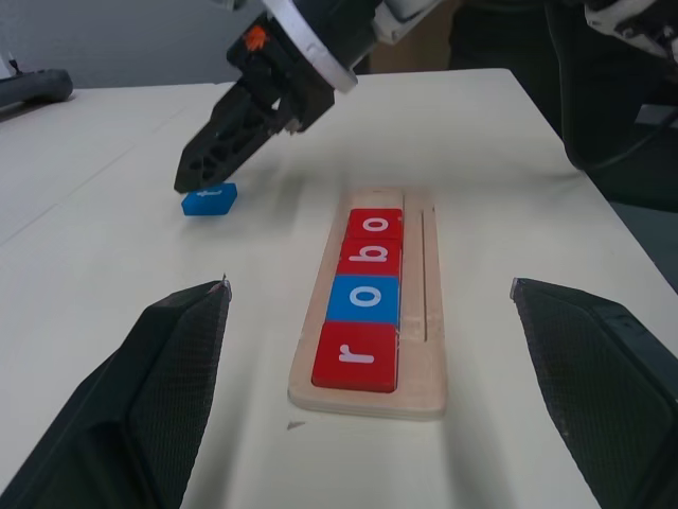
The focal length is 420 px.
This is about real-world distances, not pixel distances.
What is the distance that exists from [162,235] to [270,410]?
165mm

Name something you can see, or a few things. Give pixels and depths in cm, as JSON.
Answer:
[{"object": "tray", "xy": [418, 393], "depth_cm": 16.6}]

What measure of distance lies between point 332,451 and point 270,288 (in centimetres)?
10.0

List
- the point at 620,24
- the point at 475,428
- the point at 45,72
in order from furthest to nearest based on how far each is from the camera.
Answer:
1. the point at 45,72
2. the point at 620,24
3. the point at 475,428

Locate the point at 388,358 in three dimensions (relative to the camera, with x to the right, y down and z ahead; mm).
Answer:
(20, 42, 174)

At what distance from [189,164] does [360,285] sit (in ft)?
0.429

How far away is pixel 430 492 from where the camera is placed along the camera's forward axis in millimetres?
141

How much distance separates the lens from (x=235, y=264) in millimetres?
252

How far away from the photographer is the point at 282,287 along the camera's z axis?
0.231 m

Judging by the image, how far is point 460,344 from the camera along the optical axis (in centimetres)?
19.1

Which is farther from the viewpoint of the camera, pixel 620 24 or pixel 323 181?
pixel 323 181

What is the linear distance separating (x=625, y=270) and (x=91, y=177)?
1.352ft

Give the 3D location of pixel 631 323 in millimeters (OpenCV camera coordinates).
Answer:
(50, 11, 72)

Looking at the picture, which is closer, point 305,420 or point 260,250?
point 305,420

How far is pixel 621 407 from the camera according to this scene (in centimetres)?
6.6

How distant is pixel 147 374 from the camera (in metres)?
0.063

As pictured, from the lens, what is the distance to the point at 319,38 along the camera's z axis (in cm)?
21.5

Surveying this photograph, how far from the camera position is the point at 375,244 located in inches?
9.46
